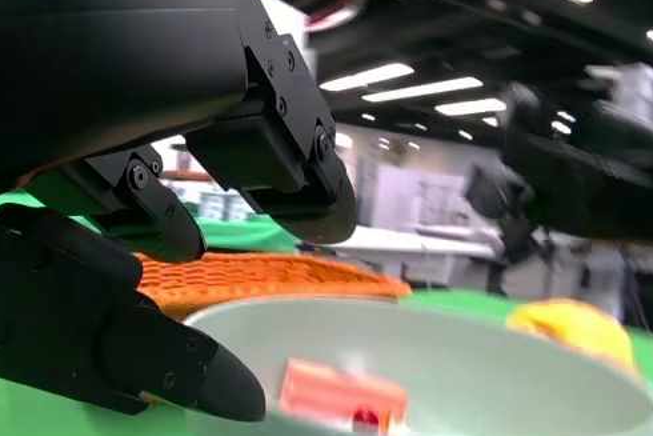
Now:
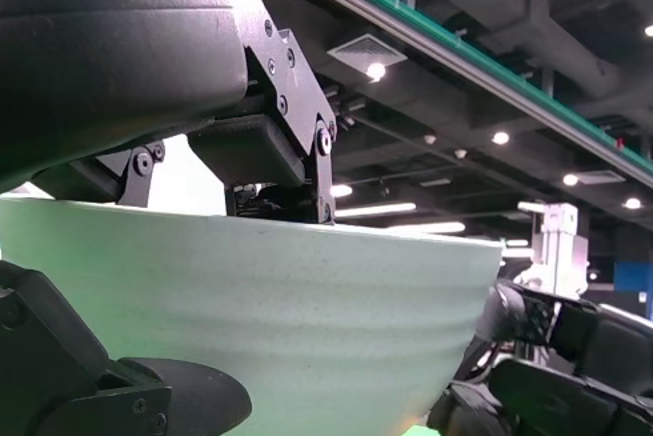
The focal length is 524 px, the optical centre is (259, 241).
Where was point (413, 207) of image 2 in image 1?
[478, 83]
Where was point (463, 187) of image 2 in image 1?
[534, 56]
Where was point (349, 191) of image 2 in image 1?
[408, 70]
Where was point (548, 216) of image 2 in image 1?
[624, 82]
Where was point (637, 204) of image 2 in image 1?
out of view
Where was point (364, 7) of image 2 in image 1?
out of view
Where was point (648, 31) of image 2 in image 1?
out of view
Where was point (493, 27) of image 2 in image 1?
out of view
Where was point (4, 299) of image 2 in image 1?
on the gripper
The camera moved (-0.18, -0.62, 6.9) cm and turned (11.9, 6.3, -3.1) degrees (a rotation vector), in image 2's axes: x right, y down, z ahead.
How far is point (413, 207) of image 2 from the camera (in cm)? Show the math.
In image 1: (478, 83)
Lens distortion: small
Corrected for the turn = (478, 83) rotated by (-11.9, -6.3, 3.1) degrees = (411, 210)
Shift in y = 210 - 207 = 3 px, too small to triangulate
Estimated depth ≈ 650.4 cm
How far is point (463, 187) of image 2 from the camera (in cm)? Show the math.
In image 1: (534, 56)
Lens distortion: small
Corrected for the turn = (534, 56) rotated by (-11.9, -6.3, 3.1) degrees = (460, 189)
Shift in x = 460 - 463 = -3 px, too small to triangulate
Estimated depth ≈ 652.4 cm
